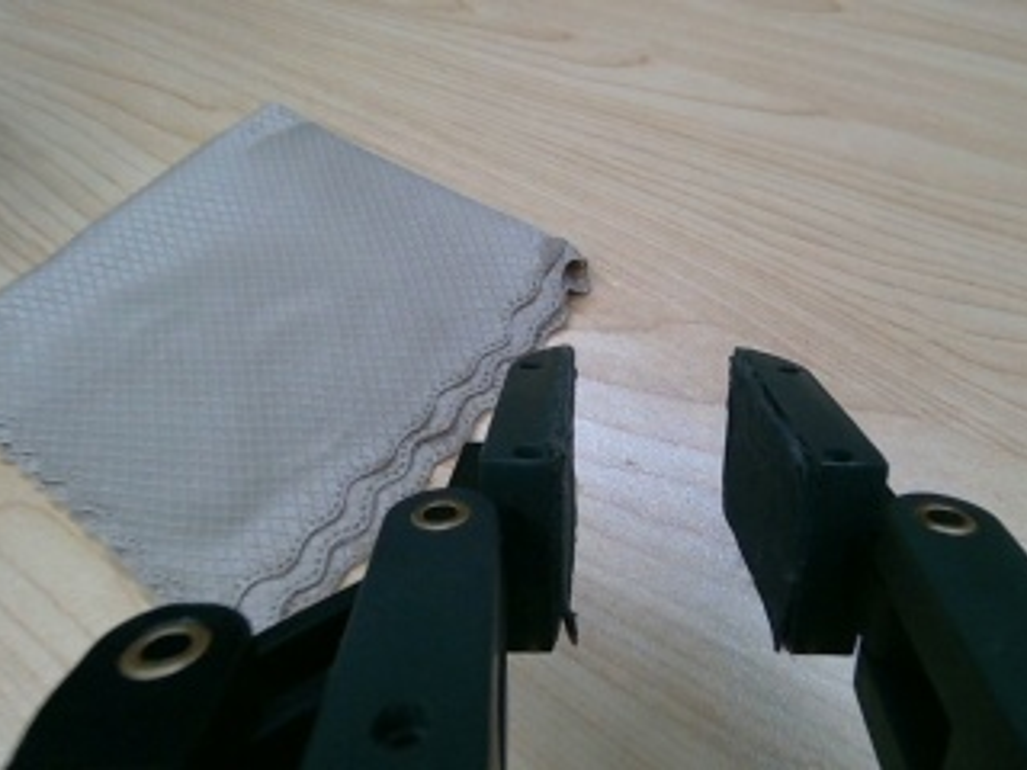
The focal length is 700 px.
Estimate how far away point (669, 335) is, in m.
0.175
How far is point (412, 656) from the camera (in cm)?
5.4
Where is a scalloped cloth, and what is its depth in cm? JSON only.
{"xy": [229, 376], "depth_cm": 17.5}
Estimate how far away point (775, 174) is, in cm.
20.7
